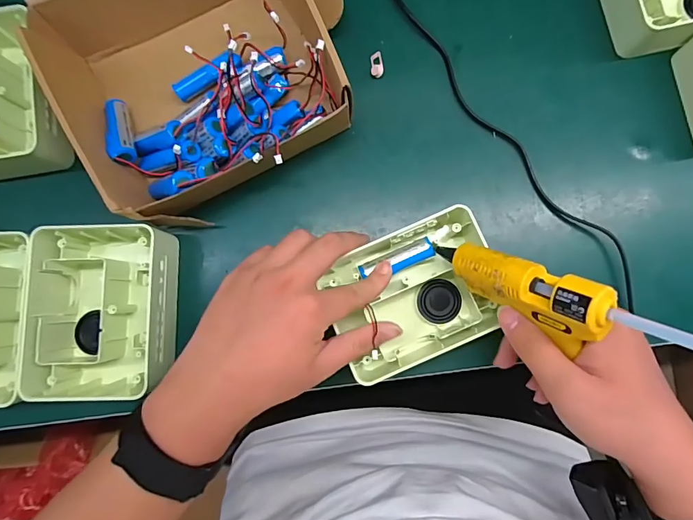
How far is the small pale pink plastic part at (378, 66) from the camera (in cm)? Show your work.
Opposite edges: (376, 51), (377, 79)
Real span ≈ 2.8 cm
Apparent span = √((377 − 376)² + (79 − 51)²) = 28 px
Focal length ≈ 410 px
Depth = focal length × real span ÷ apparent span = 410 × 2.8 ÷ 28 = 41.0 cm
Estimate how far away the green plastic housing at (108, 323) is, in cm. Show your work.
Opposite edges: (98, 225), (98, 401)
Real span ≈ 15.7 cm
Apparent span = 401 − 225 = 176 px
Depth = focal length × real span ÷ apparent span = 410 × 15.7 ÷ 176 = 36.6 cm
